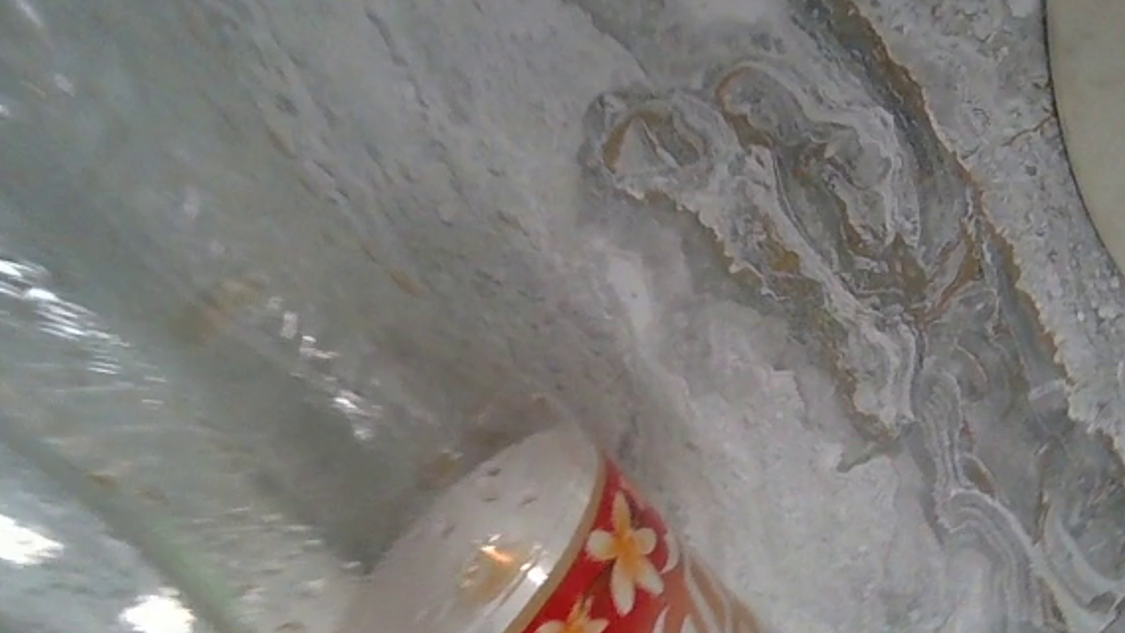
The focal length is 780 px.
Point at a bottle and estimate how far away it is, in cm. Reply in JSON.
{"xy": [428, 564], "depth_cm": 12.2}
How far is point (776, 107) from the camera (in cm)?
16.2
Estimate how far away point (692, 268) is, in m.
0.16
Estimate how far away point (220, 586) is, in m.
0.15
